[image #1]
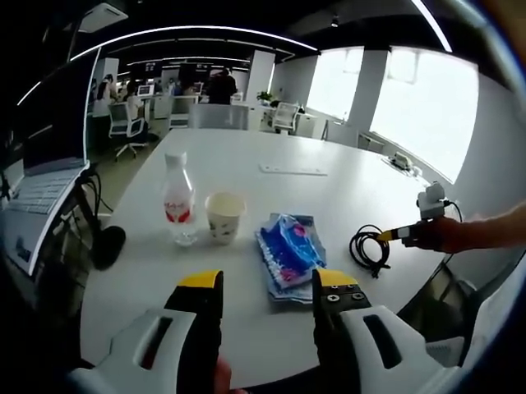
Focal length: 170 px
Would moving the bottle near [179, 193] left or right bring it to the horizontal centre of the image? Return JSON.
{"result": "right"}
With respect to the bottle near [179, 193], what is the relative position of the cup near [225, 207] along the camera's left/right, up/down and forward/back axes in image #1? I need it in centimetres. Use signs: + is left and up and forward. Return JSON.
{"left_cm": -5.1, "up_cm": -2.5, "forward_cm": 8.8}
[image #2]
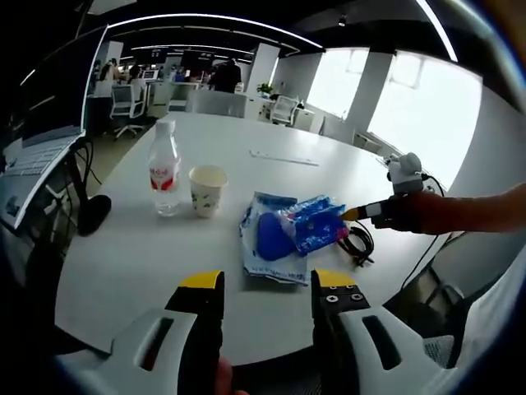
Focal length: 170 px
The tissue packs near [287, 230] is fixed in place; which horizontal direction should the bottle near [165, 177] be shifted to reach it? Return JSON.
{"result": "right"}
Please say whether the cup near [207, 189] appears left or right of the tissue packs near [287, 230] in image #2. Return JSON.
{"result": "left"}
